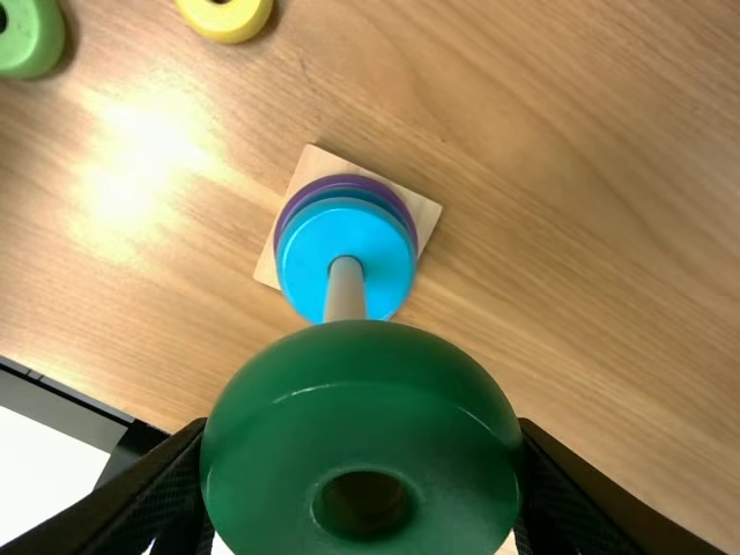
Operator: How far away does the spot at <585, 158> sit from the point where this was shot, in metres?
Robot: 0.266 m
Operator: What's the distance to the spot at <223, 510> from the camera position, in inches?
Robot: 3.1 in
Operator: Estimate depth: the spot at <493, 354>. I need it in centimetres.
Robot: 30.4 cm
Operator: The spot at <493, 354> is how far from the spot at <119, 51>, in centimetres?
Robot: 28.8 cm
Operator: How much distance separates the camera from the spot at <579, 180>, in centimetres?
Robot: 27.0 cm
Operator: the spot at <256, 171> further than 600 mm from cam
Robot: no
